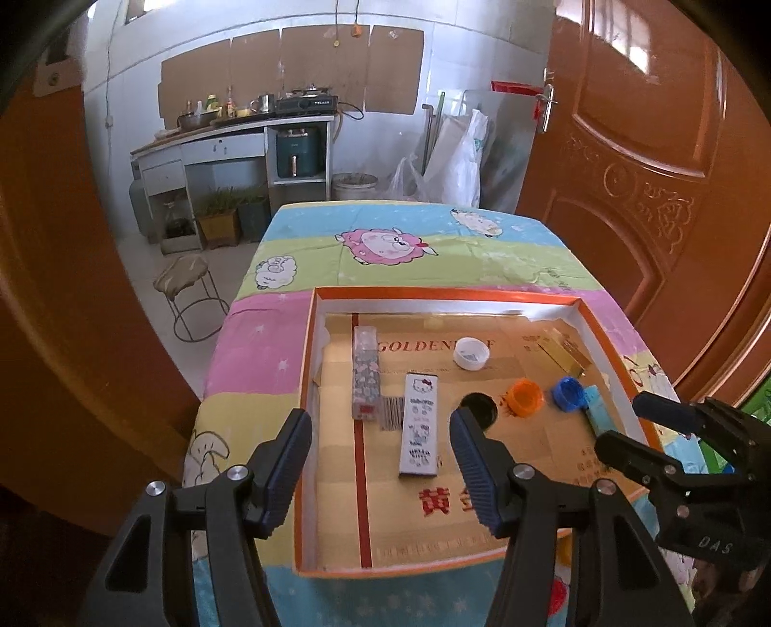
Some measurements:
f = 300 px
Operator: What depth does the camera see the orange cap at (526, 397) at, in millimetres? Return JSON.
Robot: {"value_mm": 220}
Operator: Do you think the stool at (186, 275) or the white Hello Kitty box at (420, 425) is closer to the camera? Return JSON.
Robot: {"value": "white Hello Kitty box"}
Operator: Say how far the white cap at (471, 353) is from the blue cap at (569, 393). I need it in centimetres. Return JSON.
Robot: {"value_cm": 9.8}
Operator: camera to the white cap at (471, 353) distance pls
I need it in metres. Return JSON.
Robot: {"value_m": 0.243}
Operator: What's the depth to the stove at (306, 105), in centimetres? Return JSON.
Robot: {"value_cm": 106.3}
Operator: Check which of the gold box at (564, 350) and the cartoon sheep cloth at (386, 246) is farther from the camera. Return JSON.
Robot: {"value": "cartoon sheep cloth"}
